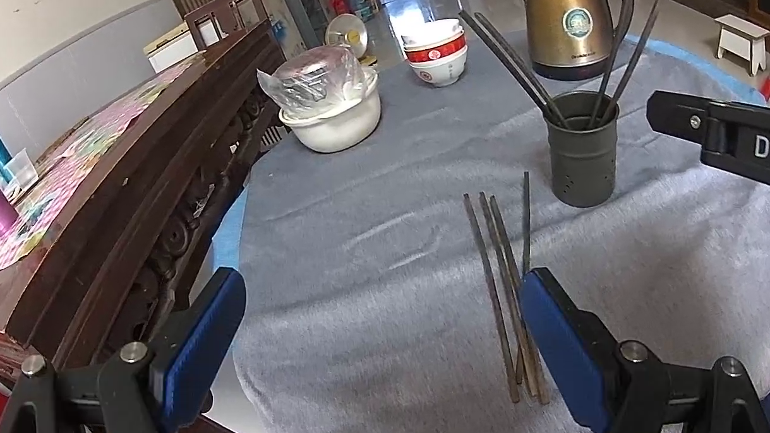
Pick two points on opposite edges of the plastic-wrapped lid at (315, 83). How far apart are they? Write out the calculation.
True size ~ 15.0 cm
Endpoints: (274, 101), (360, 64)
Size in pixels = sqrt((360 - 274)**2 + (101 - 64)**2) = 94 px
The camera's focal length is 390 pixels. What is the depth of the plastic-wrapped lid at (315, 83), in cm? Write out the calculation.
Distance = focal length * true size / size in pixels = 390 * 15.0 / 94 = 62.2 cm
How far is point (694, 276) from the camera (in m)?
0.253
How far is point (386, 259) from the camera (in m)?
0.419
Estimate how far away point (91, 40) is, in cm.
141.1
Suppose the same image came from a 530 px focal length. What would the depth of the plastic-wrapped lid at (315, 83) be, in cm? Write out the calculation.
Distance = focal length * true size / size in pixels = 530 * 15.0 / 94 = 84.6 cm
